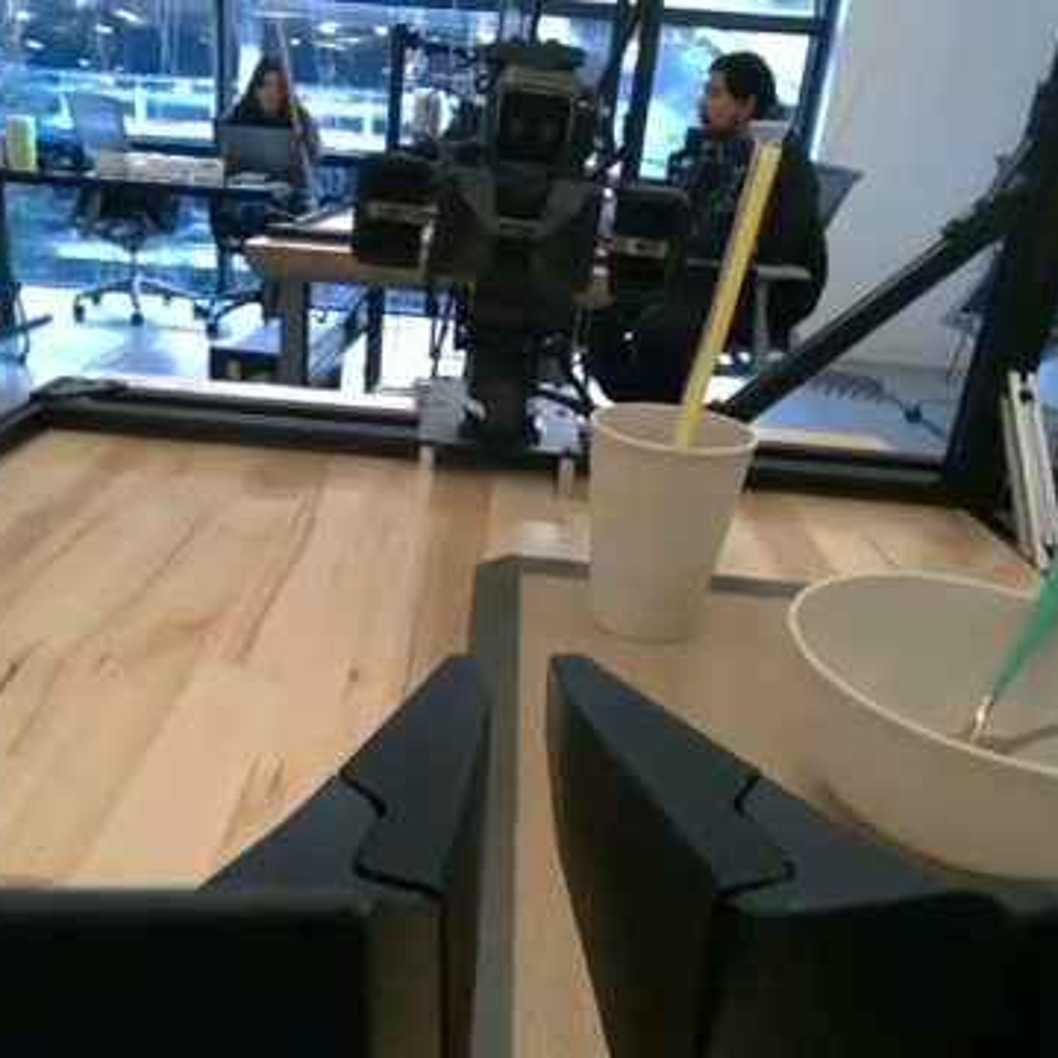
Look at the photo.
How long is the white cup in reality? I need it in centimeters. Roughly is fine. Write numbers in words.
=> Thirteen centimetres.
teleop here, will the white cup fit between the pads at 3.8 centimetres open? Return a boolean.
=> False
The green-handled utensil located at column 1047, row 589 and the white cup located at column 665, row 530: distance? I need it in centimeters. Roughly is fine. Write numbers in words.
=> Seventeen centimetres.
